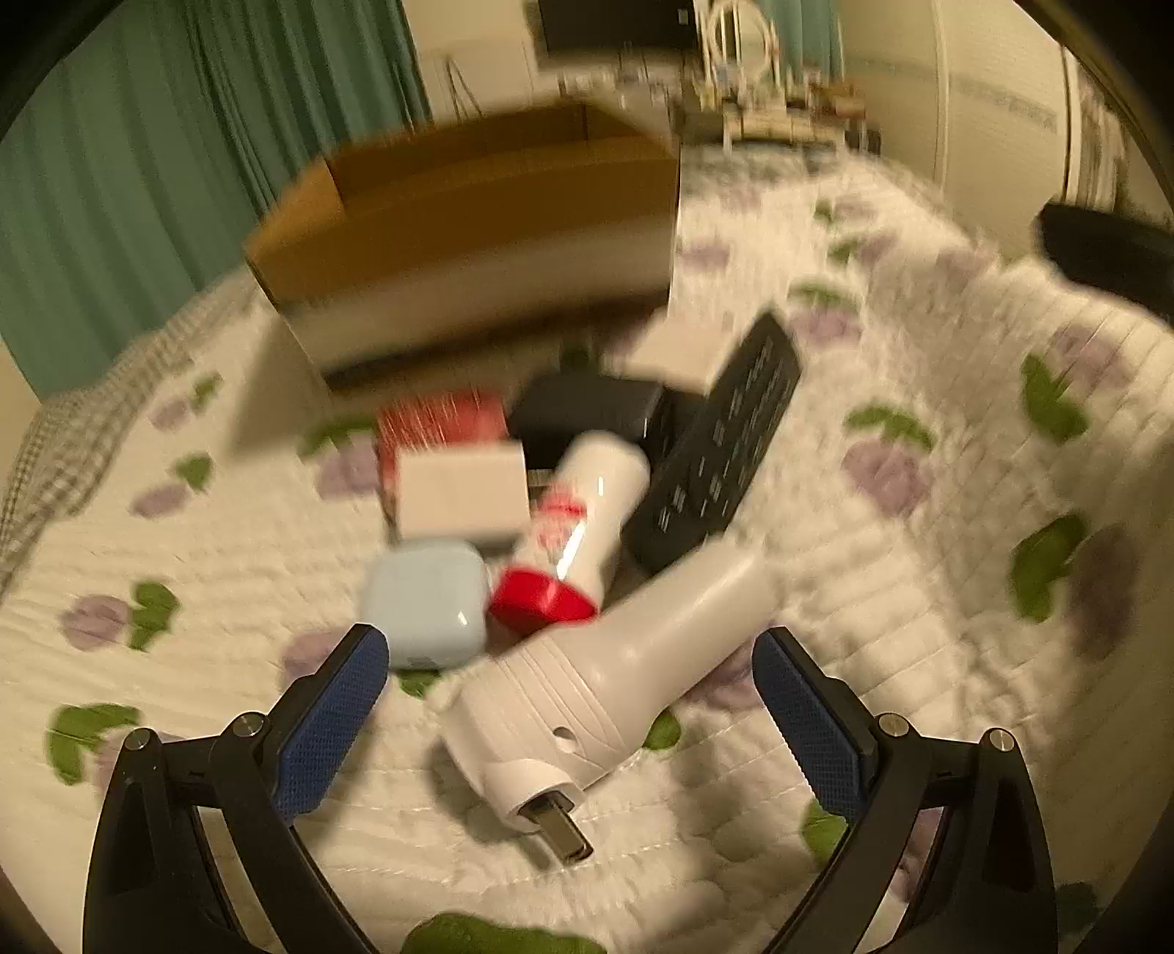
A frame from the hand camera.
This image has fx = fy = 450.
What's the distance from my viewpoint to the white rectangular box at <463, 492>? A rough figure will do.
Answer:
It's about 7 inches away.
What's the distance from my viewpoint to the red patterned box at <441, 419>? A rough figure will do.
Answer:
It's about 9 inches away.
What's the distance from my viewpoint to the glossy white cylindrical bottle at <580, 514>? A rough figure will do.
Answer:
It's about 6 inches away.
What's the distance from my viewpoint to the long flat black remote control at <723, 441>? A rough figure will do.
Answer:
It's about 6 inches away.
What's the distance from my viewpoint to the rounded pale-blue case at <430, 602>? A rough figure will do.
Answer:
It's about 6 inches away.
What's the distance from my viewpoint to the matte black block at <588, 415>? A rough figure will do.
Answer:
It's about 7 inches away.
